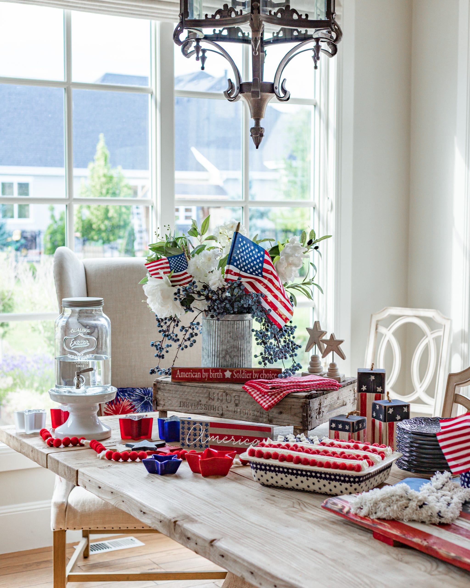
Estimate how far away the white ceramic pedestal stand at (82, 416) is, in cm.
150.6
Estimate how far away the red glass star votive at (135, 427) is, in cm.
150.5
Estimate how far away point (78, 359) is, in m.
1.579
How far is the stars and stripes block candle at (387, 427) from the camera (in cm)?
140.9
